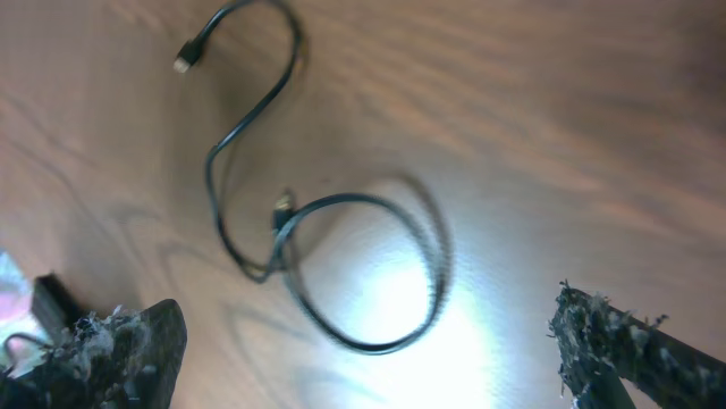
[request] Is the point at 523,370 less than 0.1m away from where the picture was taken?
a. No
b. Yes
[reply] a
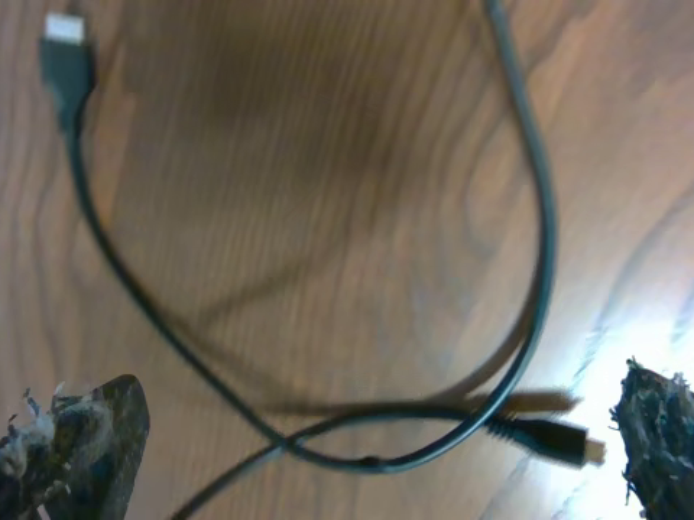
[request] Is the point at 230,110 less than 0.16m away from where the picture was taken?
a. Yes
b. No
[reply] b
